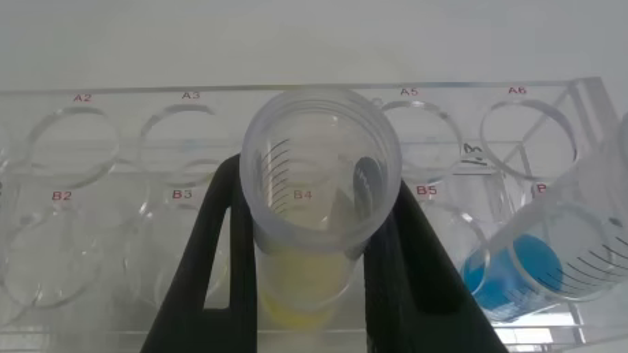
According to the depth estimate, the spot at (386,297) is 8.9 cm from the camera.
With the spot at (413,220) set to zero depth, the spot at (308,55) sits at 15.7 cm.
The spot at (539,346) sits 18.7 cm from the camera.
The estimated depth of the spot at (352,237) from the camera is 9.6 cm.
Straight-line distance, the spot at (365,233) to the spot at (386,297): 1.4 cm.
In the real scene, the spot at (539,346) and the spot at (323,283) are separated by 12.2 cm, point to point.
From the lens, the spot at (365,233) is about 9.7 cm away.
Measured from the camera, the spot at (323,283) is 11.4 cm away.
